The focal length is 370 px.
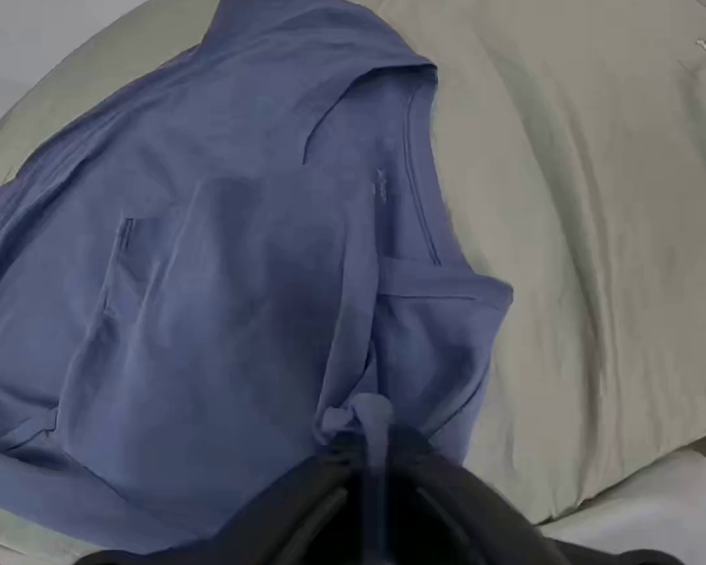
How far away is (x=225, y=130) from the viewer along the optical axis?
260 mm

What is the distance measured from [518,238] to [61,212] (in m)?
0.389

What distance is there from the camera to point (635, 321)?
0.444 ft

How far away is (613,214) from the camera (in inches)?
6.31

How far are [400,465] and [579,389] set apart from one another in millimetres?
97

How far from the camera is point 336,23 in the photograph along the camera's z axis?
29.1 centimetres

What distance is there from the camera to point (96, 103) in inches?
15.94

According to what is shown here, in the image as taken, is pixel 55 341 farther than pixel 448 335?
Yes

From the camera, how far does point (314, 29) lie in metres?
0.294

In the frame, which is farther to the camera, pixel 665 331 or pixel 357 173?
pixel 357 173

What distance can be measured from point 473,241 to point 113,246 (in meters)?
0.246

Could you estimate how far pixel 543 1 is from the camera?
0.885 feet

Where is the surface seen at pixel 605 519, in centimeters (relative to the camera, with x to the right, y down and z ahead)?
(10.0, 9.6, 10.5)

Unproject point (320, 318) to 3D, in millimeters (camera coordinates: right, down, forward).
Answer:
(-15, 17, 174)

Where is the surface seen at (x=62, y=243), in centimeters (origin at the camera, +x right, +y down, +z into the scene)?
(-26.2, -3.4, 26.7)

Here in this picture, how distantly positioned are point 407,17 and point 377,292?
28.7 centimetres

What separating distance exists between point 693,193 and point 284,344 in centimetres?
24.6

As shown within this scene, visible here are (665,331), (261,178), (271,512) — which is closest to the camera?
(271,512)

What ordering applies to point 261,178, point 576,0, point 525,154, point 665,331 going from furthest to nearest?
point 576,0, point 261,178, point 525,154, point 665,331

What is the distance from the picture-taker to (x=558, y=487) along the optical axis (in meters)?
0.119

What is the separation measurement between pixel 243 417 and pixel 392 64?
247mm

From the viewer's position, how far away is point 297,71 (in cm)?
26.8

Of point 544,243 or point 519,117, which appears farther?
point 519,117
